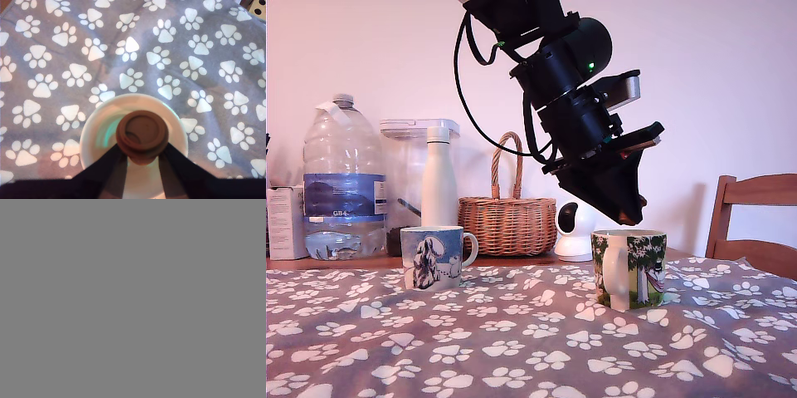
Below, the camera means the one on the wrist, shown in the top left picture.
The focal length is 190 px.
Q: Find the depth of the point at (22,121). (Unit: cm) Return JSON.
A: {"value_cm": 21.6}
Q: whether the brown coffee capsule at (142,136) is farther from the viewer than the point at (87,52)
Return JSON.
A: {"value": false}
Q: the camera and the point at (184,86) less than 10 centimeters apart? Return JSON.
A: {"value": false}
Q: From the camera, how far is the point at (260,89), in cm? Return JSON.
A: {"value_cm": 24.2}
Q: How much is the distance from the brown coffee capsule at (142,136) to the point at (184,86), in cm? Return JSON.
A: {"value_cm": 15.7}
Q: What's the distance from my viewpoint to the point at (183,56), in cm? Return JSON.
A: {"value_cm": 24.7}
